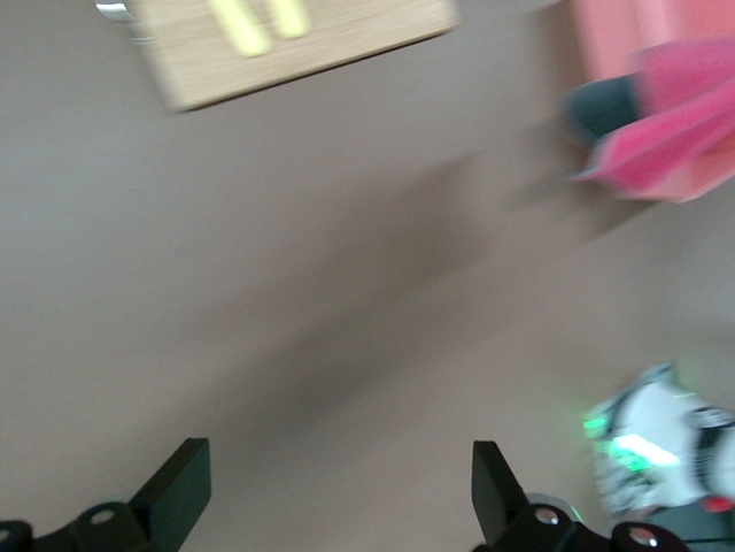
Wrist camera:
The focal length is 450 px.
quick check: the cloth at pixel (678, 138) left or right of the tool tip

It's right for the cloth at pixel (678, 138).

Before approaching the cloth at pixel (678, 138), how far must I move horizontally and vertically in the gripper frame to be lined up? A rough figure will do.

The gripper should go 0.25 meters right and 0.16 meters up.

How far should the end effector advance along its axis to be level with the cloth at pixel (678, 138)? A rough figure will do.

0.20 meters forward.

